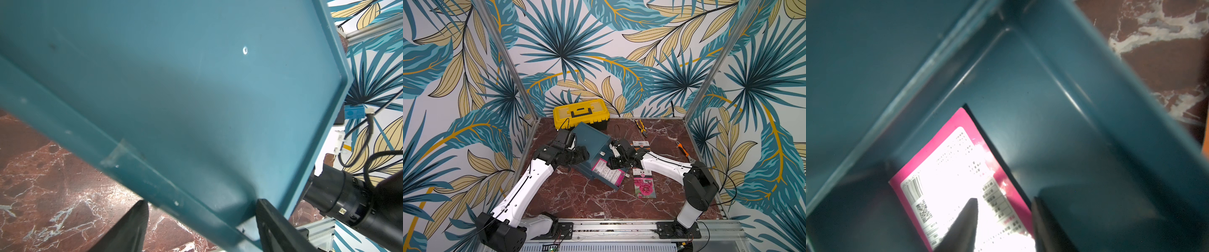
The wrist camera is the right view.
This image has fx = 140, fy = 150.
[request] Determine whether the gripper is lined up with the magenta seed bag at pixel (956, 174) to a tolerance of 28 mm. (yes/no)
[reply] no
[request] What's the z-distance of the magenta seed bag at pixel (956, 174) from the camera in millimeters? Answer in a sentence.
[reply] The camera is 111 mm from the magenta seed bag at pixel (956, 174).
